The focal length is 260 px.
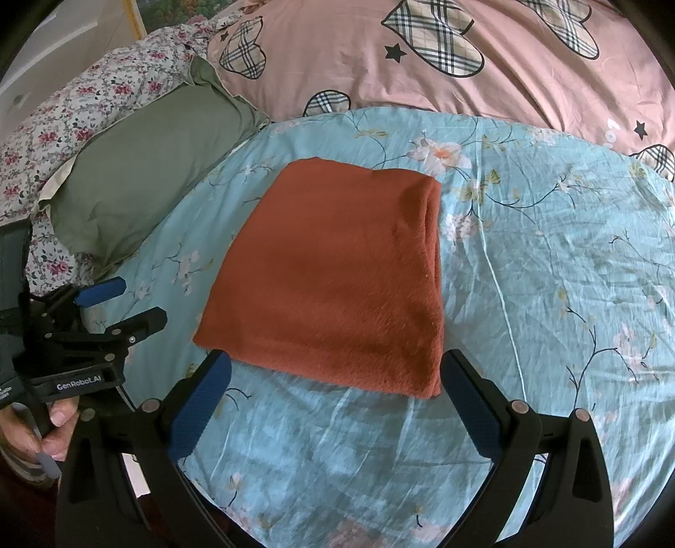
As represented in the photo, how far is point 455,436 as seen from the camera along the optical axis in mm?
150

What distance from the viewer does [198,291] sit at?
0.327 metres

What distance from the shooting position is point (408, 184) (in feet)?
1.019

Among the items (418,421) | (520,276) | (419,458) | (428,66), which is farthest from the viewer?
(428,66)

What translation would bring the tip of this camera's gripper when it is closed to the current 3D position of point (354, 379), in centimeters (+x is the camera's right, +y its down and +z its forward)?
(1.4, 3.9, 5.7)

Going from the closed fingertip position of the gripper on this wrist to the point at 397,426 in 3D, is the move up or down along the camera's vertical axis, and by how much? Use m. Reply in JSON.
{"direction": "down", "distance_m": 0.077}

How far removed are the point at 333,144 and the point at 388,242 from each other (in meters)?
0.318

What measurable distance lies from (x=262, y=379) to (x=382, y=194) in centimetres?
25.3

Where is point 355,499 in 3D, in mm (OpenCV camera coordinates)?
(16, 162, 139)

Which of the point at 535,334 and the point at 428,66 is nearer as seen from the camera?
the point at 535,334

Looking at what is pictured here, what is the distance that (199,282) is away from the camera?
33.9 centimetres

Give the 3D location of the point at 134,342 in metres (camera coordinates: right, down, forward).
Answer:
(-0.141, 0.045, 0.140)

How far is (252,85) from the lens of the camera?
557mm

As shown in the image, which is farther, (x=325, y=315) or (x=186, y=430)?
(x=325, y=315)

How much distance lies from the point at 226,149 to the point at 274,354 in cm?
59.5

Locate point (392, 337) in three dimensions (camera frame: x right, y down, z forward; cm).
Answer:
(4.4, 4.4, 19.0)

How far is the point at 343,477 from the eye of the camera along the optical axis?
6.10 inches

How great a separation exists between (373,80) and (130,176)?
0.573 metres

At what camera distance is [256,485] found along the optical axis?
0.165m

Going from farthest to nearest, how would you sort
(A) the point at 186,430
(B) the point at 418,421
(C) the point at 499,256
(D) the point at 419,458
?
(C) the point at 499,256 > (B) the point at 418,421 > (D) the point at 419,458 > (A) the point at 186,430

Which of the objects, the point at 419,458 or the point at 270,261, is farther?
the point at 270,261

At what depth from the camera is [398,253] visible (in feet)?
0.785

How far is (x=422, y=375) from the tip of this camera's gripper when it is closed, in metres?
0.077

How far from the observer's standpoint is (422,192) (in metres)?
0.285

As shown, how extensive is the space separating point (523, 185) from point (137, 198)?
727mm

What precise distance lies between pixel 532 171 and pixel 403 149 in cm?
22.7

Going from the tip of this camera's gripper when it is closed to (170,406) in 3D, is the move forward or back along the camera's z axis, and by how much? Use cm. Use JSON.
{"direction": "back", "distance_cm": 6.4}
